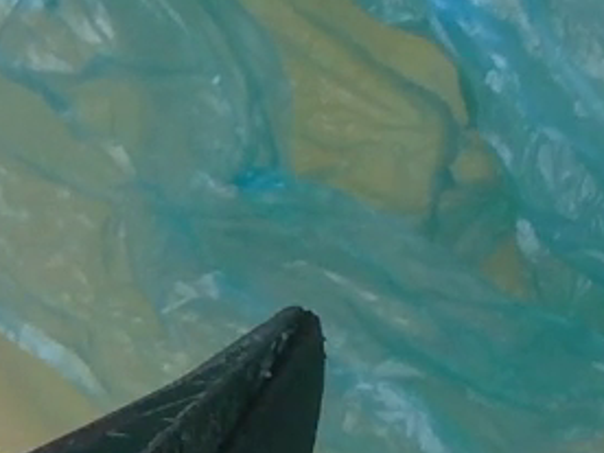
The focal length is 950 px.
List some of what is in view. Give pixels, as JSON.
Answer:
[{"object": "bag", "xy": [327, 97]}]

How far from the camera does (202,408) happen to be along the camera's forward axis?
0.342ft

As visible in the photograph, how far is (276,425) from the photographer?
124mm

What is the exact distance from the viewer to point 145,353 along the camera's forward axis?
24.1 centimetres

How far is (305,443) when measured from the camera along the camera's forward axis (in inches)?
5.53

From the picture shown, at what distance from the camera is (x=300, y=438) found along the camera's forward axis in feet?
0.45

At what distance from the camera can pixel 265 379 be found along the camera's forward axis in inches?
4.72

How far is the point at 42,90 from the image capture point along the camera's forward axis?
24.9 centimetres
